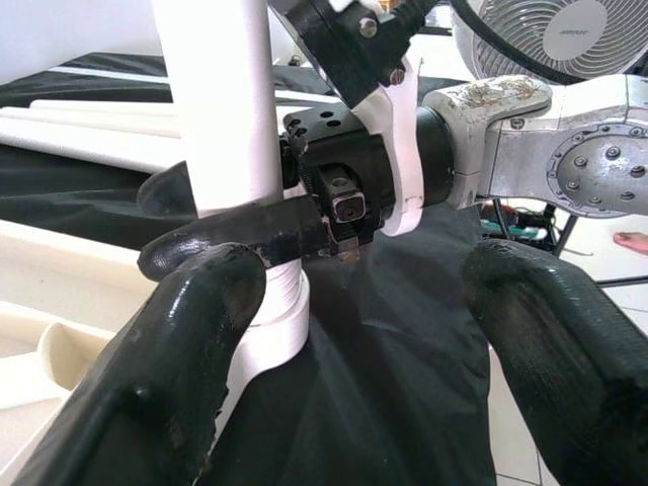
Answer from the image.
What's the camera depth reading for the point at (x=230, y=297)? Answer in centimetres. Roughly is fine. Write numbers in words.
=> eight centimetres
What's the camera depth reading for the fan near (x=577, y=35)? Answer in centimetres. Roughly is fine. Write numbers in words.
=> forty-one centimetres
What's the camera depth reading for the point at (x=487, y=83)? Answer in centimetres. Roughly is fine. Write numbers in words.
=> nineteen centimetres
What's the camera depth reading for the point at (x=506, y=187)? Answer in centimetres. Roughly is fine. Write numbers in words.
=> nineteen centimetres
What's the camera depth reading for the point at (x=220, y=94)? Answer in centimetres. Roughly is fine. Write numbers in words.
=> thirteen centimetres
